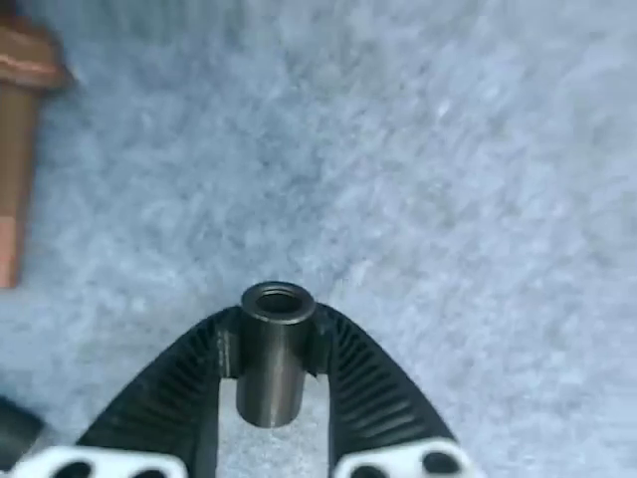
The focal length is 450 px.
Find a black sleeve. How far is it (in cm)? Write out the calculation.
Location: (273, 352)
Edges: (265, 428), (280, 282)
Span in pixels = √((280 - 265)² + (428 - 282)²) = 147 px
Physical span ≈ 4.0 cm
Distance from the camera = focal length · physical span / span in pixels = 450 · 4.0 / 147 = 12.2 cm
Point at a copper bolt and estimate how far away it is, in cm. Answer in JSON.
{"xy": [19, 149], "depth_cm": 11.6}
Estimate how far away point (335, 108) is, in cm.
11.4
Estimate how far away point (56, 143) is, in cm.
12.2
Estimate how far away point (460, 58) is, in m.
0.106
